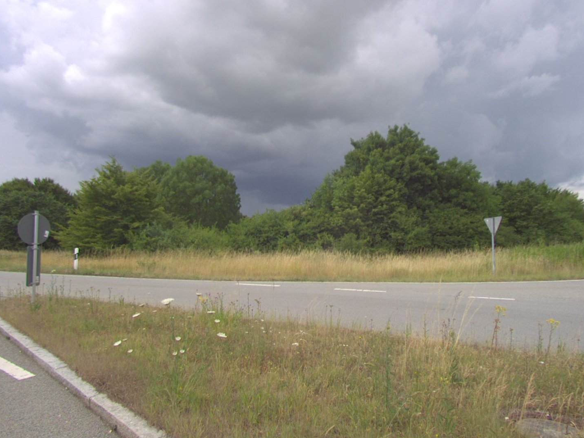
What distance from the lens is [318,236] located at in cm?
2672

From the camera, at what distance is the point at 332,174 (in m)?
34.5

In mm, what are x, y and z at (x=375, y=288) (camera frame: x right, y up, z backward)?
(2371, -1934, -11690)

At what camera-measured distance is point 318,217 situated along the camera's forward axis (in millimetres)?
27892

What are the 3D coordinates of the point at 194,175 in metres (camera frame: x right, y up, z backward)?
(-7.77, 3.37, -32.55)

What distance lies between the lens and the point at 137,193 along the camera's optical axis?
90.8 ft

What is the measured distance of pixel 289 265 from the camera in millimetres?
17420

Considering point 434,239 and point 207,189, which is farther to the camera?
point 207,189

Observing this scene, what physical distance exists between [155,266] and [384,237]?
1525 centimetres

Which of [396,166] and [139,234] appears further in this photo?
[396,166]

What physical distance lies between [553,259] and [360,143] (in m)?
18.6

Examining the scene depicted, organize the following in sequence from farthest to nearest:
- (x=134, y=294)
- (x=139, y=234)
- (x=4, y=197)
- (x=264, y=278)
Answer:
1. (x=4, y=197)
2. (x=139, y=234)
3. (x=264, y=278)
4. (x=134, y=294)

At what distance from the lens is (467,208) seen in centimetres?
3063

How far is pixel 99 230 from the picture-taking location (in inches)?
1052

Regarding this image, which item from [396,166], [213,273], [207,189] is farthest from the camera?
[207,189]

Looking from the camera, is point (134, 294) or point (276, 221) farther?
point (276, 221)

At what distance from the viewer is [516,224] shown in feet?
113

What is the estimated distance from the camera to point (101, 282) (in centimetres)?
1358

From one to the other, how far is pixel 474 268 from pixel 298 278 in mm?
7537

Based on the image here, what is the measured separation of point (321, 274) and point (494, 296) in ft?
23.7

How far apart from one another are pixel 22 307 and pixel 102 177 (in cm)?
2037

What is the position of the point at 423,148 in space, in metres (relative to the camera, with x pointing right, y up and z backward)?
(9.85, 5.12, -30.75)

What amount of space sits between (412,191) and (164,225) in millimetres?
17543
